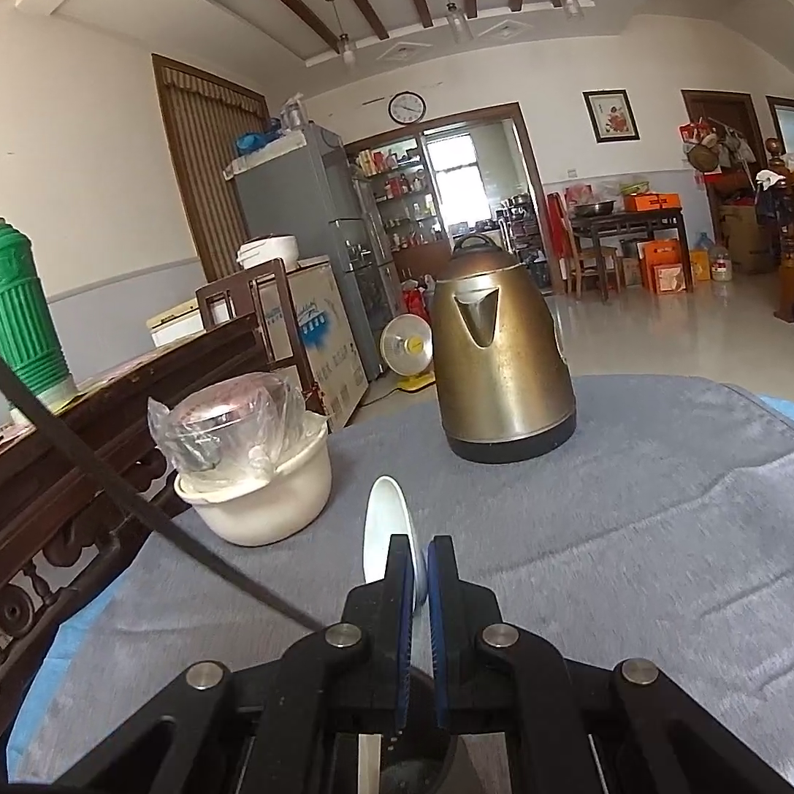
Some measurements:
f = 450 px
Input: To push the white bowl seen at [247, 514] off the nearer of the photo's left and right edges, which side of it do I poke, right or left? Format: JSON
Output: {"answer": "right"}
Input: Pushing it away from the image centre, which direction does the white bowl seen at [247, 514] go: left or right? Format: JSON
Output: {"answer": "left"}
